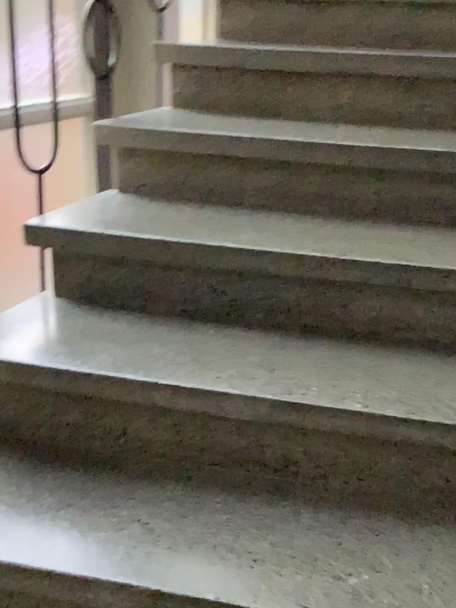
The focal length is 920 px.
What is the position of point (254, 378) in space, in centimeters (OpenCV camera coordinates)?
(4, 12, 151)

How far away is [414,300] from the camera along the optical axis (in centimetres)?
165

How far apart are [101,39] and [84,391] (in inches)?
37.7

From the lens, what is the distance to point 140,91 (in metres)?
2.21

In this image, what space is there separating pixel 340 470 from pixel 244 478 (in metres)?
0.16

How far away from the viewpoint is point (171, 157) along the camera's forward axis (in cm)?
206

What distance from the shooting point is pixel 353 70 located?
7.46 ft

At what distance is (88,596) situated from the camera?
128cm

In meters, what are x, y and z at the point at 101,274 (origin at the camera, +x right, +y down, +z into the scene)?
(-0.25, -0.06, 1.83)

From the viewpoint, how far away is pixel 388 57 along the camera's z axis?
7.53ft

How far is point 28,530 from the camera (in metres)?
1.36

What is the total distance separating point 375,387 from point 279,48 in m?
1.15

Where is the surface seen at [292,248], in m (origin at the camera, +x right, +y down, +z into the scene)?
(0.12, -0.10, 1.71)

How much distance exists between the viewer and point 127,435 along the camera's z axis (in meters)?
1.56

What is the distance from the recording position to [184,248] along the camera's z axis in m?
1.75
